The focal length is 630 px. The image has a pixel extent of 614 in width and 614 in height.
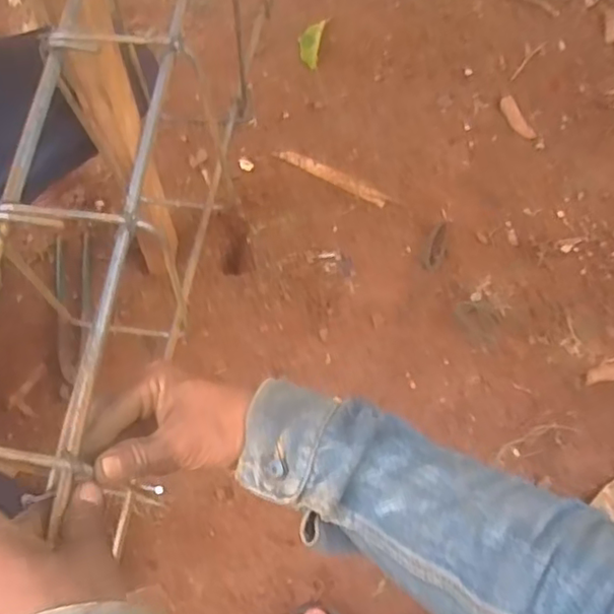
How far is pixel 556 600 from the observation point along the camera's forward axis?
0.295 meters

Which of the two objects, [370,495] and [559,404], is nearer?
[370,495]

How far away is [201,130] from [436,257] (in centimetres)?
39.6

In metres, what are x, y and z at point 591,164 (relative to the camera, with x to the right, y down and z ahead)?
(0.396, -0.198, 0.888)

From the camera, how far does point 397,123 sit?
930 mm

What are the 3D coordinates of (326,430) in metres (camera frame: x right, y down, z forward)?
(0.011, 0.070, 0.359)

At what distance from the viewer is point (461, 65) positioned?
3.133 ft

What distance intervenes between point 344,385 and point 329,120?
0.401 meters

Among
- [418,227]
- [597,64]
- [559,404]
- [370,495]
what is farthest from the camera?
[597,64]

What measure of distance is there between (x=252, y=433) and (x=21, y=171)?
230 millimetres

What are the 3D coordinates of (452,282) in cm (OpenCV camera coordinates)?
(19.0, -3.2, 83.4)

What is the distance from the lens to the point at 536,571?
11.94 inches

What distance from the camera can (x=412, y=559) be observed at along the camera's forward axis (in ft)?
1.095

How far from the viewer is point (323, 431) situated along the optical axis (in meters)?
0.359

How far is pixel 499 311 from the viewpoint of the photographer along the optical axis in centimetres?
81.1

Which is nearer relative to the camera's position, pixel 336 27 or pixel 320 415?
pixel 320 415

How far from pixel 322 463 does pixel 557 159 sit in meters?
0.708

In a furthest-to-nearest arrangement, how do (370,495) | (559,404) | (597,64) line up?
1. (597,64)
2. (559,404)
3. (370,495)

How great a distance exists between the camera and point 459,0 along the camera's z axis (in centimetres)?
99.3

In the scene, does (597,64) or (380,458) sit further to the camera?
(597,64)

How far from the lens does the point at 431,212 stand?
0.874 meters

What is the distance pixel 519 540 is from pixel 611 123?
2.571 ft

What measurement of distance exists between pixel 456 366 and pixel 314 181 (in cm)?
32.9
